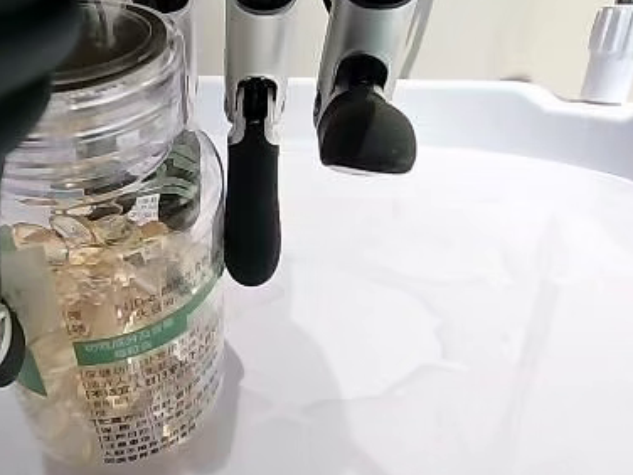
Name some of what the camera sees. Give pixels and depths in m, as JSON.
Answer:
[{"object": "capsule bottle", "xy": [120, 322], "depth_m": 0.091}]

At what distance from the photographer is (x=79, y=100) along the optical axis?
73 mm

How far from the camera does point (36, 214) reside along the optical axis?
0.253ft

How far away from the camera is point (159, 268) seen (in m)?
0.092

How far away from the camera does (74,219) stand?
80 mm

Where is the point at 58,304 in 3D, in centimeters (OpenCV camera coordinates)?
(-4.5, 1.2, 8.4)

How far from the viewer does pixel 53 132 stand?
0.239ft

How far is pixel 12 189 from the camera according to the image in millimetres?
74

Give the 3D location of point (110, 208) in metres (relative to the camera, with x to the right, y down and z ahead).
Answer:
(-0.035, -0.005, 0.083)

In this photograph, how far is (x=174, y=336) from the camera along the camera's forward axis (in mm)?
101

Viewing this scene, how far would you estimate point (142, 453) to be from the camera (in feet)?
0.392
